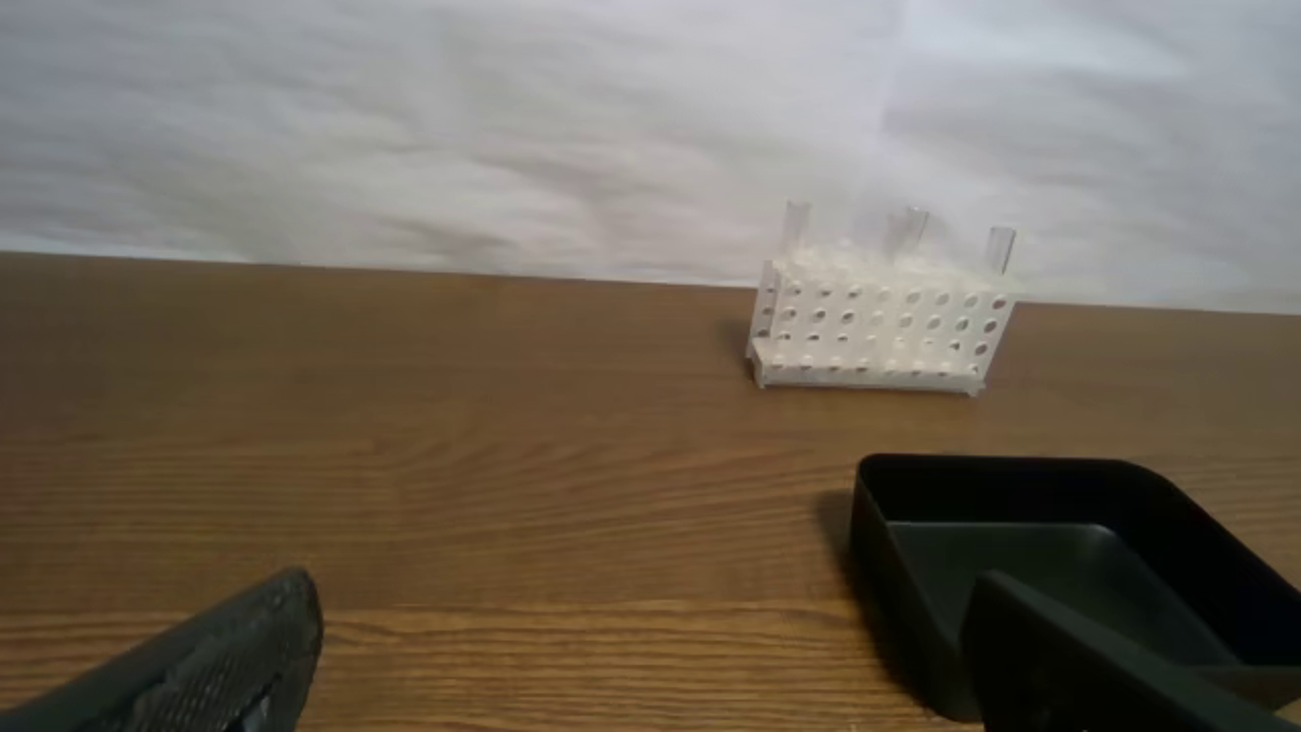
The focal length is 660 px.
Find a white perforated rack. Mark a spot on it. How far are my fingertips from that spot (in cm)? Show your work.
Where the fingertips would meet: pixel (639, 611), depth ≈ 9.7 cm
White perforated rack: pixel (887, 322), depth ≈ 47.2 cm
Forward = object depth − fingertip depth = 47.2 − 9.7 = 37.5 cm
Right of the fingertips ≈ 17.9 cm
Down from the fingertips ≈ -6.9 cm
Straight-line distance = √(forward² + right² + down²) = √(37.5² + 17.9² + (-6.9)²) = 42.1 cm
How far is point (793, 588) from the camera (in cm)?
32.8
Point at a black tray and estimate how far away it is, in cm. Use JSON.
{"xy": [1082, 525], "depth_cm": 38.2}
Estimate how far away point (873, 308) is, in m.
0.466
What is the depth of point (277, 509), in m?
0.340
